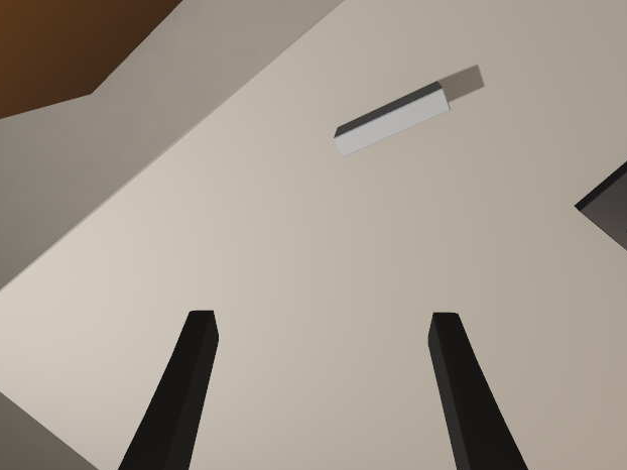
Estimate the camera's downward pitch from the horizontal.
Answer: 62°
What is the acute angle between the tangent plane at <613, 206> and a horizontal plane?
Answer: 0°
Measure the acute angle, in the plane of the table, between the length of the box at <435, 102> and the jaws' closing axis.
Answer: 26°
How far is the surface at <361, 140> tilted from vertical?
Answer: 90°
